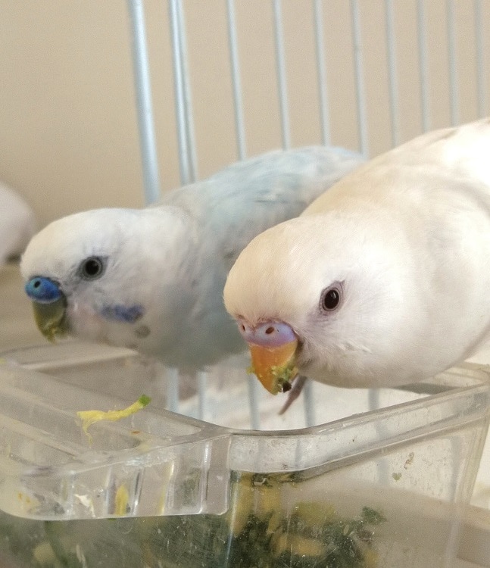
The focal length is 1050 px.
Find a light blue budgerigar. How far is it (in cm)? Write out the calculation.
Pixel: (169, 258)
Opposite edges: (39, 325), (360, 158)
Size in pixels = sqrt((360 - 39)^2 + (325 - 158)^2) = 362 px
Physical size: about 8.7 cm
Distance from the camera = focal length * physical size / size in pixels = 1050 * 8.7 / 362 = 25.2 cm
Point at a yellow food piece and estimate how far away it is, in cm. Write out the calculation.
Pixel: (110, 414)
Opposite edges: (82, 422), (149, 401)
Size in pixels = sqrt((149 - 82)^2 + (422 - 401)^2) = 70 px
Physical size: about 1.3 cm
Distance from the camera = focal length * physical size / size in pixels = 1050 * 1.3 / 70 = 19.5 cm
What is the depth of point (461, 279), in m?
0.202
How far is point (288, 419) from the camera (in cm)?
28.0
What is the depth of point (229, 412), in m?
0.298
